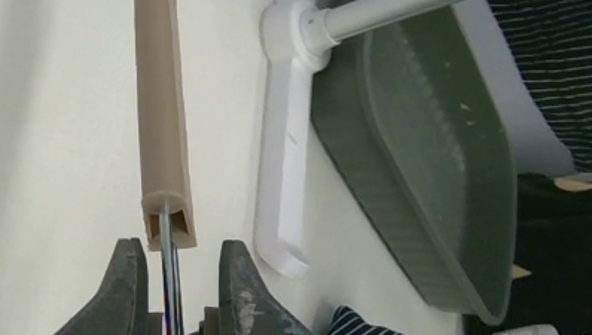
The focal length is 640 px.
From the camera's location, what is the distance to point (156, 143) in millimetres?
145

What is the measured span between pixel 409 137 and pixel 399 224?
0.149m

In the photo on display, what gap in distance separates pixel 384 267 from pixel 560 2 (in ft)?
1.004

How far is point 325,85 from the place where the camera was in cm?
50.1

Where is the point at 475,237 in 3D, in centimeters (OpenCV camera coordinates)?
(19.2, 7.7, 74.1)

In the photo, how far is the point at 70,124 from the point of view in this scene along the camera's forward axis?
0.312 meters

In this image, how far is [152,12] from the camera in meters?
0.167

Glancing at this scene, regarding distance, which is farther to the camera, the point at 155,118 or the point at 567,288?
the point at 567,288

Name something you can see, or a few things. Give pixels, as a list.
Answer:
- wooden hanger (161, 100)

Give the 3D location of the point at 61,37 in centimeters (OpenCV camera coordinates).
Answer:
(-12.0, -6.7, 31.6)

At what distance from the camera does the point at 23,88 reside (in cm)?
29.0

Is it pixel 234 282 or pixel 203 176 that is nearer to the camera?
pixel 234 282

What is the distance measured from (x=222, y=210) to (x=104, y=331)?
317 mm

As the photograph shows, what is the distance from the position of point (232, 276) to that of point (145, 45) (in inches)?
2.84

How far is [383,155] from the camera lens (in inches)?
19.79

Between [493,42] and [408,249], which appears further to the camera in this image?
[493,42]

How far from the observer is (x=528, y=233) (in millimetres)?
758

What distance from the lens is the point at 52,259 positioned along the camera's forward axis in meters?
0.290
